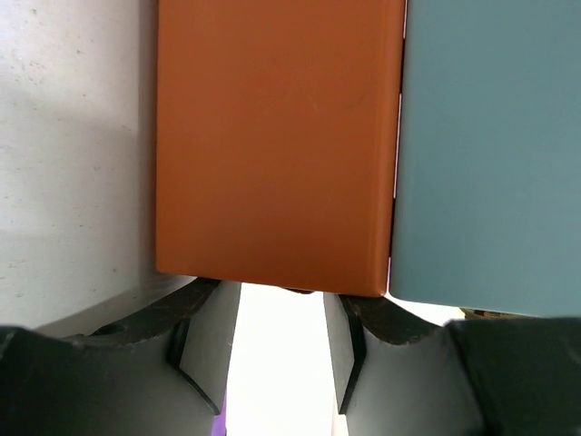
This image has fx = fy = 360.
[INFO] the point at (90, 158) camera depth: 3.5 in
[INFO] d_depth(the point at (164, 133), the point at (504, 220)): 0.9 in
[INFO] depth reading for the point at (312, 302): 14.2 in
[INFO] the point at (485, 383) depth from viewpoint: 1.2 in
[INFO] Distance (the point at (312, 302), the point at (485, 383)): 13.3 in
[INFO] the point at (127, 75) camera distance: 3.9 in
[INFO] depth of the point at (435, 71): 3.3 in
